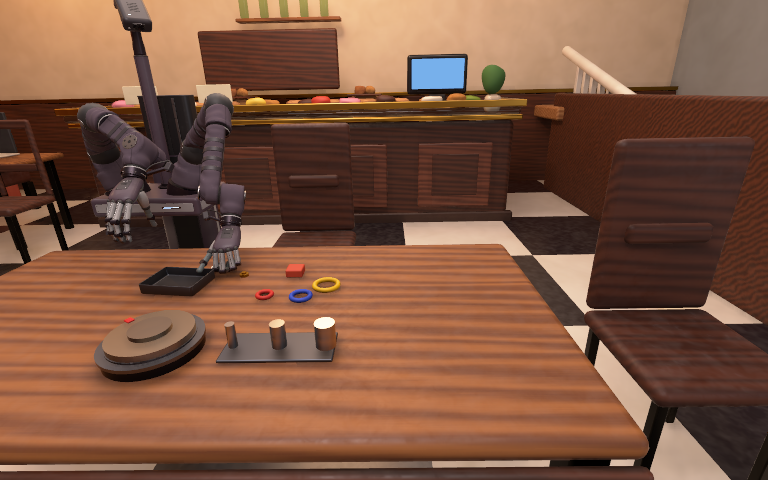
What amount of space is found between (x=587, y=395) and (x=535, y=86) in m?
5.467

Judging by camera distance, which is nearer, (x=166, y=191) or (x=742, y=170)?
(x=742, y=170)

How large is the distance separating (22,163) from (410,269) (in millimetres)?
3953

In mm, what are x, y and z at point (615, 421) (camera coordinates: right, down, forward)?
(380, 298, 643)

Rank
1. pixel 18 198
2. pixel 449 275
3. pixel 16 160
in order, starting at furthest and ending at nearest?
pixel 16 160 → pixel 18 198 → pixel 449 275

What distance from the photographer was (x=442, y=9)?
5008mm

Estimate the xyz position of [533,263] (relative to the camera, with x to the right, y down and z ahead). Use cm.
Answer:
(113.7, 17.9, 297.9)

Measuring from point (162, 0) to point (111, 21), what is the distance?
749mm

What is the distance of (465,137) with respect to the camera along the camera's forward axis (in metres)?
3.678

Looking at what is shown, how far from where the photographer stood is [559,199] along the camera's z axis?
4.653m

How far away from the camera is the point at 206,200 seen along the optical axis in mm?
1213

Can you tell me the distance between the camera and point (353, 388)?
0.727 m

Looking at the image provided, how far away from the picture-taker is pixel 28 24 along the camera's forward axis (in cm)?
509.9

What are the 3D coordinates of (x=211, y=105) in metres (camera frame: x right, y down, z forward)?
(-0.586, -0.457, 1.332)

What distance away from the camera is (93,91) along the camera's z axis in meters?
5.386

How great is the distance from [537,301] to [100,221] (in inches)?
174.51

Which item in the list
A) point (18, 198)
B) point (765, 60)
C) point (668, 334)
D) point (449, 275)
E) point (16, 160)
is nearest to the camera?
point (449, 275)

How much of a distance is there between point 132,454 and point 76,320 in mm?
518

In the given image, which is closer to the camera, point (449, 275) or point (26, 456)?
point (26, 456)

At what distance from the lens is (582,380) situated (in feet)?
2.410

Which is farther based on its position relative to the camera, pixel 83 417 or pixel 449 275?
pixel 449 275

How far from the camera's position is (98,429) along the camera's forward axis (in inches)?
25.55

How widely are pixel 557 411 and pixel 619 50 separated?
5.990 m
